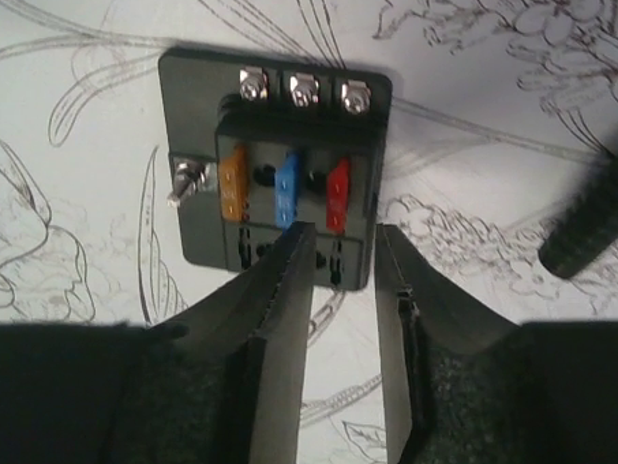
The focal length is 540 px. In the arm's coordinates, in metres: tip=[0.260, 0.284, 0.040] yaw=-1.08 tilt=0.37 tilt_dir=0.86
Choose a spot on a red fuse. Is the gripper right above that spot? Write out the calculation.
Red fuse: pixel (340, 178)
Going straight down, the gripper lands at: (334, 225)
Error right in the picture ≈ 0.002 m
Error up in the picture ≈ 0.016 m
Picture right, in the arm's axes = (cos(yaw), sin(yaw)) = (cos(-1.08), sin(-1.08)) = (0.471, -0.882)
Picture up, in the arm's axes = (-sin(yaw), cos(yaw)) = (0.882, 0.471)
Move = error right × picture right + error up × picture up = 0.002 × (0.471, -0.882) + 0.016 × (0.882, 0.471) = (0.015, 0.006) m
Goal = tip + move = (0.260, 0.284) + (0.015, 0.006) = (0.275, 0.290) m
Distance to move = √(0.015² + 0.006²) = 0.016 m
Lined up (within 0.02 m)? 0.016 < 0.02, so yes
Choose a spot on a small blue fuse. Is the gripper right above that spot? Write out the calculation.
Small blue fuse: pixel (288, 174)
Going straight down, the gripper lands at: (334, 225)
Error right in the picture ≈ -0.013 m
Error up in the picture ≈ 0.017 m
Picture right, in the arm's axes = (cos(yaw), sin(yaw)) = (cos(-1.08), sin(-1.08)) = (0.471, -0.882)
Picture up, in the arm's axes = (-sin(yaw), cos(yaw)) = (0.882, 0.471)
Move = error right × picture right + error up × picture up = -0.013 × (0.471, -0.882) + 0.017 × (0.882, 0.471) = (0.009, 0.019) m
Goal = tip + move = (0.260, 0.284) + (0.009, 0.019) = (0.269, 0.303) m
Distance to move = √(0.009² + 0.019²) = 0.021 m
Lined up (within 0.02 m)? 0.021 ≥ 0.02, so no
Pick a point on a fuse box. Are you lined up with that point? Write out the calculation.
Fuse box: pixel (276, 139)
Going straight down, the gripper lands at: (334, 225)
Error right in the picture ≈ -0.018 m
Error up in the picture ≈ 0.022 m
Picture right, in the arm's axes = (cos(yaw), sin(yaw)) = (cos(-1.08), sin(-1.08)) = (0.471, -0.882)
Picture up, in the arm's axes = (-sin(yaw), cos(yaw)) = (0.882, 0.471)
Move = error right × picture right + error up × picture up = -0.018 × (0.471, -0.882) + 0.022 × (0.882, 0.471) = (0.011, 0.026) m
Goal = tip + move = (0.260, 0.284) + (0.011, 0.026) = (0.271, 0.310) m
Distance to move = √(0.011² + 0.026²) = 0.028 m
Lined up (within 0.02 m)? 0.028 ≥ 0.02, so no
